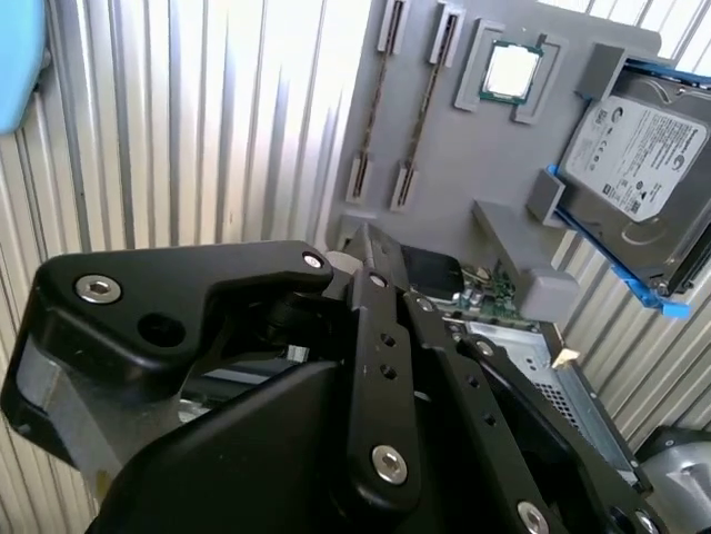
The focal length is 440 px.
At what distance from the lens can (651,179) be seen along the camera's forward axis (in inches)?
9.93

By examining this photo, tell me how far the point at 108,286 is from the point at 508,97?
0.312m

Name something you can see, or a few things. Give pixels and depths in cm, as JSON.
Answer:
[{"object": "small square silver processor", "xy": [511, 69], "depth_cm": 30.4}, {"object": "ram", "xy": [377, 100], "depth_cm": 31.4}]

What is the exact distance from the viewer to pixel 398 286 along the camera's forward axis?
0.393ft

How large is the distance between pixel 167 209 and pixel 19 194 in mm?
122

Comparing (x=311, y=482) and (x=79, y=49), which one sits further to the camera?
(x=79, y=49)

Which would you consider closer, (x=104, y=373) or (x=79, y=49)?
(x=104, y=373)

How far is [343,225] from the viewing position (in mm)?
363

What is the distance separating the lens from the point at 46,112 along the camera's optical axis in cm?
33.3

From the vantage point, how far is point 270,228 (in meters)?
0.385

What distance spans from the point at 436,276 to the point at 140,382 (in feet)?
0.948

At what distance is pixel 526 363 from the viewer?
41.8 centimetres

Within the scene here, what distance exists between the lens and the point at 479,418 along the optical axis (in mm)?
79

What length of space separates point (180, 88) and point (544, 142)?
281mm

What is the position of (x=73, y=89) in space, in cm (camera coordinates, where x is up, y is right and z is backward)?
(13.2, -21.0, -32.5)

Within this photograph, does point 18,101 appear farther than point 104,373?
Yes

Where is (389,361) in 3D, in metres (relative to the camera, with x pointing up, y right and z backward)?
(-0.019, 0.007, -0.086)

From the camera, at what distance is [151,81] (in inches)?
12.71
